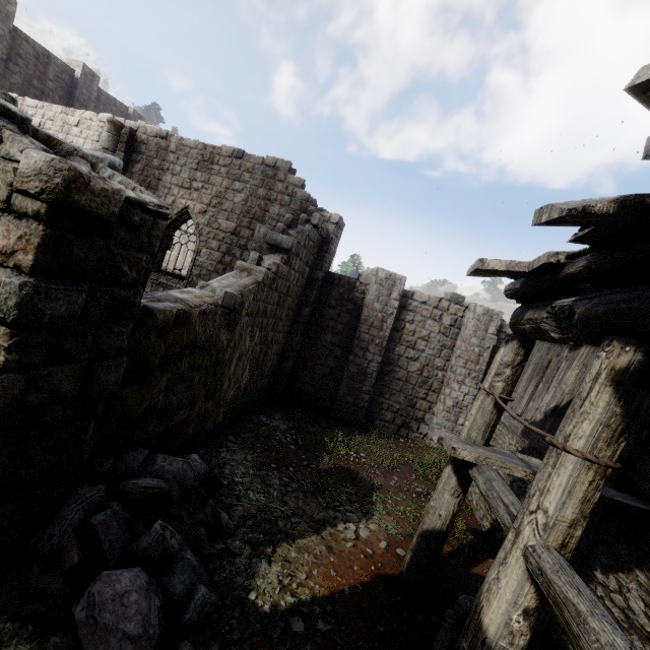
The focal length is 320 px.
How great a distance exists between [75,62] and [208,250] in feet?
61.3

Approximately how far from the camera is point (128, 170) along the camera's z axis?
14.0 m

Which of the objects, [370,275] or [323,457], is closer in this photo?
[323,457]

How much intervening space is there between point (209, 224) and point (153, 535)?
38.2ft

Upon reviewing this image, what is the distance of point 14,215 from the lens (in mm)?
2703

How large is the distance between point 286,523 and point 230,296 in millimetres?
4603

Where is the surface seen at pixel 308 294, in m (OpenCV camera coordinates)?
(-0.63, -1.16, 12.21)

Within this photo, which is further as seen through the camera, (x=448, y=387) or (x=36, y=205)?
(x=448, y=387)

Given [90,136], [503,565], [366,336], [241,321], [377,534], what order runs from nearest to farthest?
[503,565] → [377,534] → [241,321] → [366,336] → [90,136]

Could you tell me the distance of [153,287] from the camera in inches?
537

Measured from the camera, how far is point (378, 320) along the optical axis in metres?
13.1

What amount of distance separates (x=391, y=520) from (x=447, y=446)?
3.61m

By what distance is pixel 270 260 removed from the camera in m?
9.06

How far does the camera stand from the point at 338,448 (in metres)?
10.4

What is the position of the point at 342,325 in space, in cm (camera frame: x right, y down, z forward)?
(74, 2, 1346)

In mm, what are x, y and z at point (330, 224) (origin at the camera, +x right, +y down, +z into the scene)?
(208, -3725, 12102)

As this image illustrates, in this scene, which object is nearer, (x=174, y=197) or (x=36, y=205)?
(x=36, y=205)

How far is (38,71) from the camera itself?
18.6 meters

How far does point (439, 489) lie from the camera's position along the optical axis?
521cm

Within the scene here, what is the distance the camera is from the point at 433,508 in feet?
17.0

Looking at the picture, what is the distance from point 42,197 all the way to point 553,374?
30.3 ft

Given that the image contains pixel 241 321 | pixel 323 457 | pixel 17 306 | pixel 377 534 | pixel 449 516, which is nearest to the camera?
pixel 17 306

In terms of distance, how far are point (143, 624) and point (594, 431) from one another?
15.2ft
